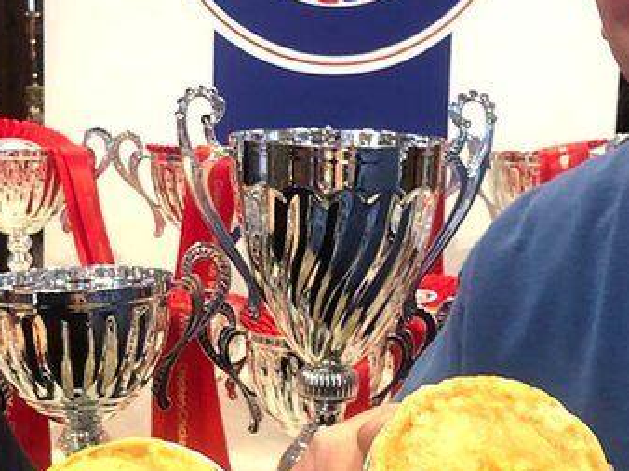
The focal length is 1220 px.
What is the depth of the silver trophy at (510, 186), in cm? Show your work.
Edge pixels: (497, 151), (497, 215)
Real size ~ 13.1 cm
Apparent size = 215 - 151 = 64 px
Depth = focal length * real size / apparent size = 1220 * 13.1 / 64 = 249.7 cm
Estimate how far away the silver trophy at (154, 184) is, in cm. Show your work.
Edge pixels: (122, 130), (181, 225)
Real size ~ 21.7 cm
Apparent size = sqrt((181 - 122)**2 + (225 - 130)**2) = 112 px
Depth = focal length * real size / apparent size = 1220 * 21.7 / 112 = 236.4 cm
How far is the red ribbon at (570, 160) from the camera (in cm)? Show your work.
Edge pixels: (538, 180), (612, 141)
Real size ~ 17.0 cm
Apparent size = sqrt((612 - 538)**2 + (180 - 141)**2) = 84 px
Depth = focal length * real size / apparent size = 1220 * 17.0 / 84 = 246.9 cm
